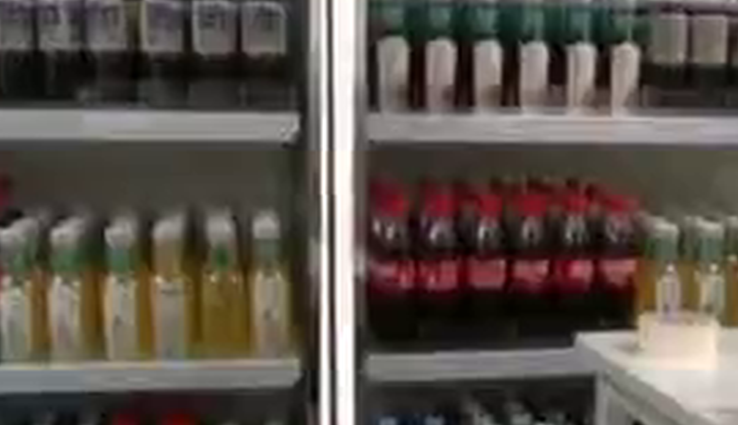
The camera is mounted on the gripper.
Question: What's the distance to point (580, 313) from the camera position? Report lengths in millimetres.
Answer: 1409 millimetres.

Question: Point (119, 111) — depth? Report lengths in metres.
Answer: 1.325 metres.

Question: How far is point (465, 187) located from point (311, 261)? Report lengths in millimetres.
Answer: 403 millimetres.

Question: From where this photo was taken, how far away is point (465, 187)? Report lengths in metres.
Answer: 1.526 metres.

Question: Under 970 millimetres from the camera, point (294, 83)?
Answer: No.

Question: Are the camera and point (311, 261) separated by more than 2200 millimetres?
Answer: No.

